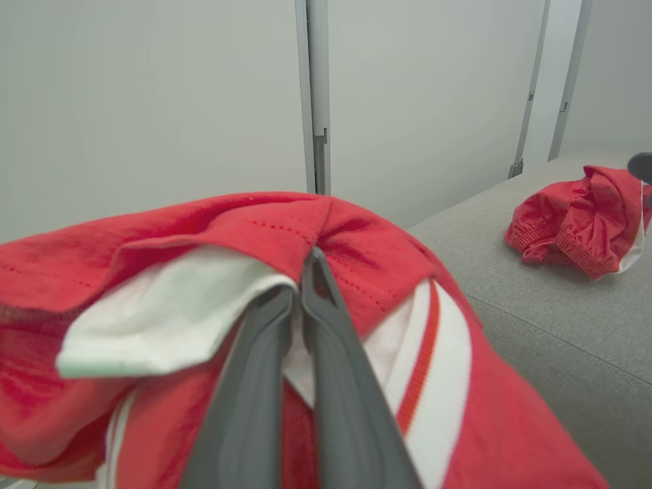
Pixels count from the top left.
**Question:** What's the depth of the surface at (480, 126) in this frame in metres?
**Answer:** 1.151

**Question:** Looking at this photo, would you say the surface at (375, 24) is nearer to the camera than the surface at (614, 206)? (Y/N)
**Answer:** N

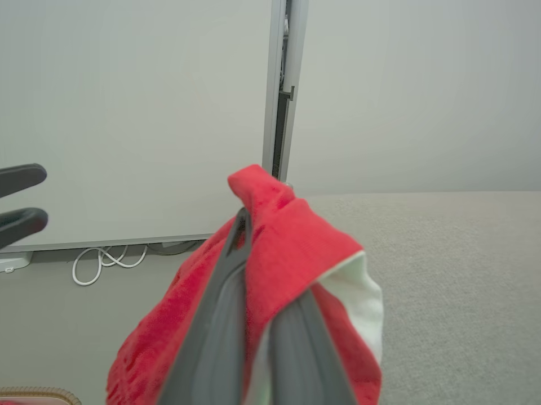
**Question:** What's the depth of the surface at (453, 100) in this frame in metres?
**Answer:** 0.748

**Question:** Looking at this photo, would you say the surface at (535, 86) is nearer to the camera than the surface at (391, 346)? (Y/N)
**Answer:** N

